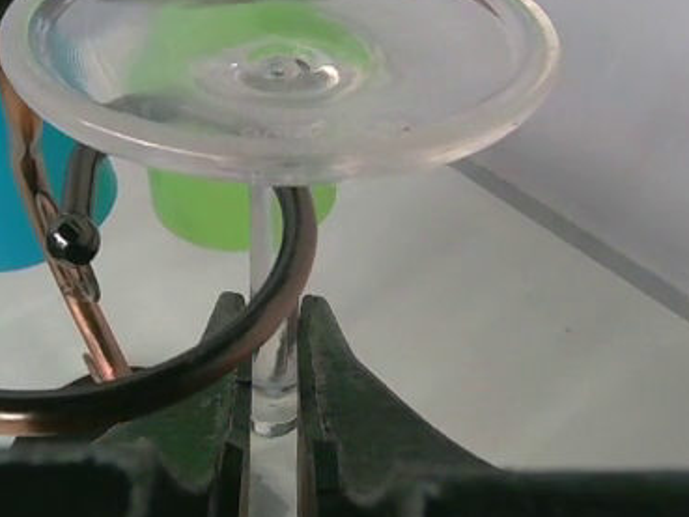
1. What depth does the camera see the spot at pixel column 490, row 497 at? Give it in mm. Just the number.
35
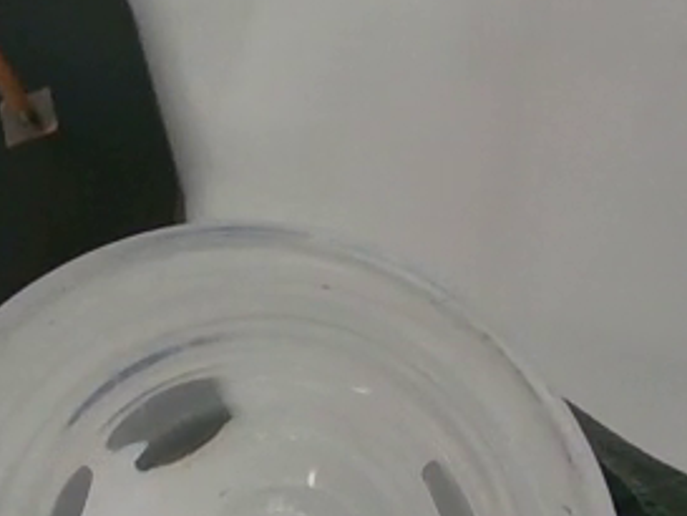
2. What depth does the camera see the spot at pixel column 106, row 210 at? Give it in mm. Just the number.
432
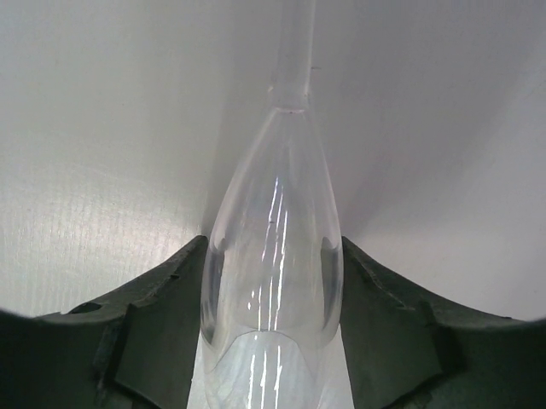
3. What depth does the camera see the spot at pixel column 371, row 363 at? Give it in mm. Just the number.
91
